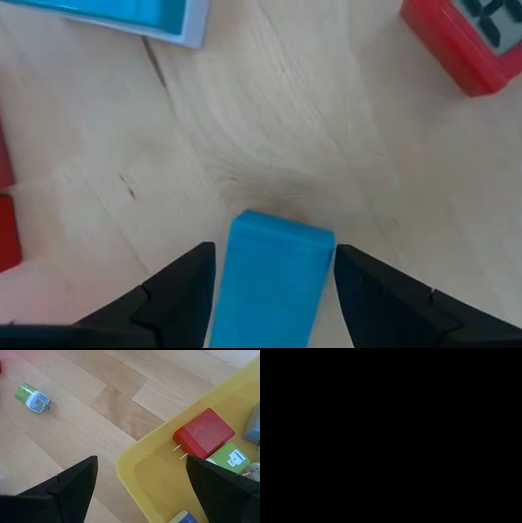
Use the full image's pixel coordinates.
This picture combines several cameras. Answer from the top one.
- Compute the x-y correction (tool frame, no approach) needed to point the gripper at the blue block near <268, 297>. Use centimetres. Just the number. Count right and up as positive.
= -0.1, -1.4
